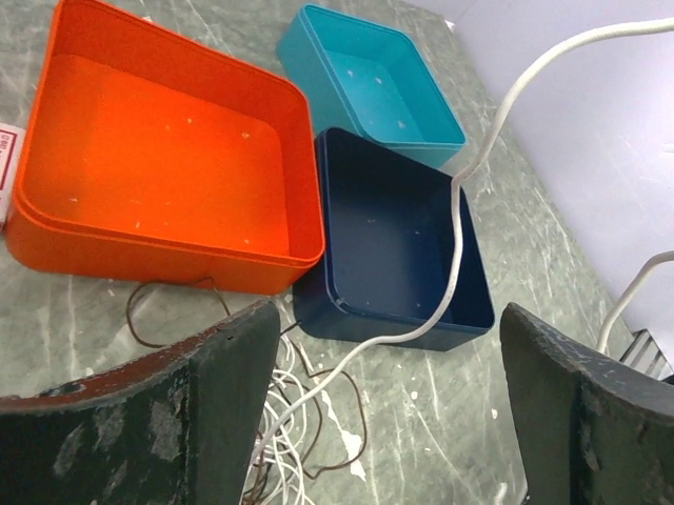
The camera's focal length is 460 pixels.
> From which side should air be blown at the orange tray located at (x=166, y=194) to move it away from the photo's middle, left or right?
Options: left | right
right
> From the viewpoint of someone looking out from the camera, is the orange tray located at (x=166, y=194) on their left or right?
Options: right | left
left
